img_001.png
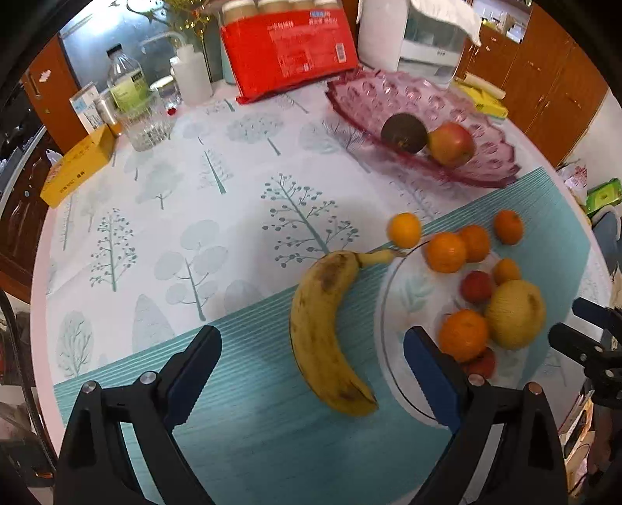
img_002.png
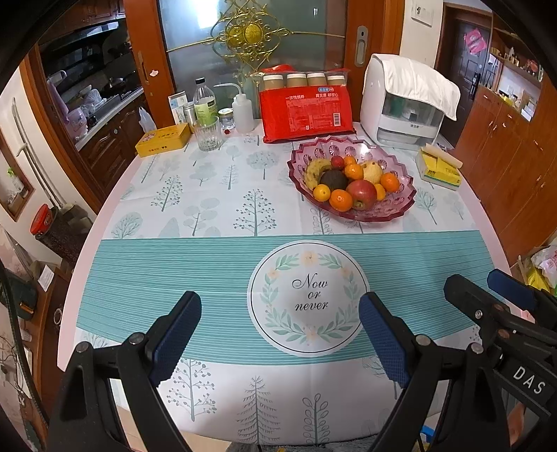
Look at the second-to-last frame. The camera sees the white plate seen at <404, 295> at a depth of 20.5cm.
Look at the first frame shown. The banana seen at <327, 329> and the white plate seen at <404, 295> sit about 8.6cm from each other.
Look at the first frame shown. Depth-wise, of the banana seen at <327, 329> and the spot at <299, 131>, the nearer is the banana seen at <327, 329>.
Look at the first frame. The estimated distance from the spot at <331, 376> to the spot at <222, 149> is 29.7cm.
